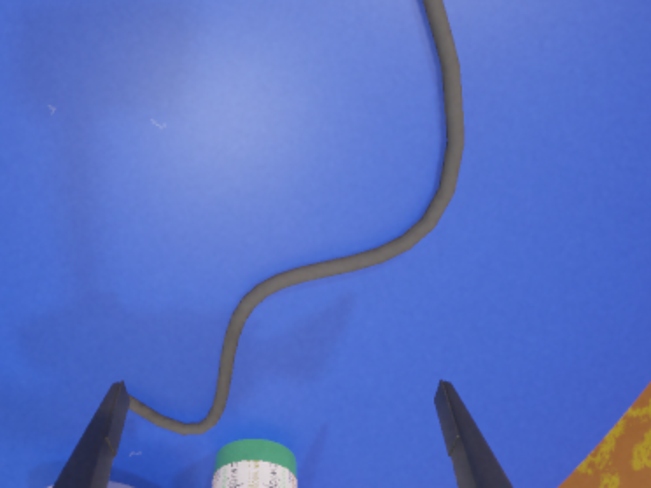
Q1. What's the distance from my viewpoint to point x=361, y=46? Reply in plain English.
A1. 164 mm or so.

Q2. Measure the straight-line distance from point x=361, y=46 to point x=592, y=364. Reply in plain English.
A2. Estimated: 216 mm.

Q3. What's the camera depth reading for point x=620, y=284? Reply in plain English.
A3. Roughly 230 mm from the viewpoint.

Q4. Under 100 mm from the camera, point x=590, y=364?
A4. Nope.

Q5. closer to camera: point x=4, y=326 or point x=592, y=364? Reply in plain English.
A5. Pretty sure it's point x=4, y=326.

